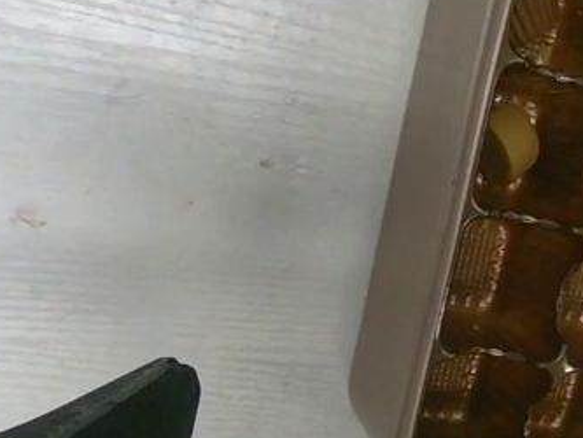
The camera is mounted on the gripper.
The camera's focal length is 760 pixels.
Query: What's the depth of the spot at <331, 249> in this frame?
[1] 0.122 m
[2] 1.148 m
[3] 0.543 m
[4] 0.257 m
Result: [4] 0.257 m
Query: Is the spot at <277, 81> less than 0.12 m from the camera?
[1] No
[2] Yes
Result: [1] No
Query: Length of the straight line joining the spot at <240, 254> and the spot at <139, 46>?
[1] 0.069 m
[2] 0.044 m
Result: [1] 0.069 m
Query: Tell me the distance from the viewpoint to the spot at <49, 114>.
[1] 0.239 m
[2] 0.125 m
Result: [1] 0.239 m
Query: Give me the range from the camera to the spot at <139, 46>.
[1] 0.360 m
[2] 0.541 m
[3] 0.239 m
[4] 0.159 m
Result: [3] 0.239 m
